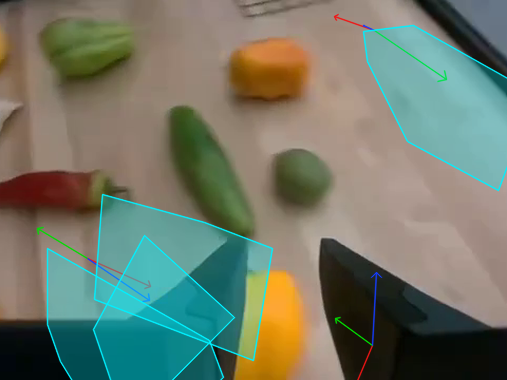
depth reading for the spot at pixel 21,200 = 31.5 cm
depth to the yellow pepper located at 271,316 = 22.0 cm
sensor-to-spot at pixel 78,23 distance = 39.1 cm
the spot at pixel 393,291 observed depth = 7.0 cm
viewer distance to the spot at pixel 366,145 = 37.1 cm
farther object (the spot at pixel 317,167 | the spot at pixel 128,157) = the spot at pixel 128,157
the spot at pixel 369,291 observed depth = 7.1 cm
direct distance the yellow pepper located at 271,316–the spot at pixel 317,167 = 14.2 cm
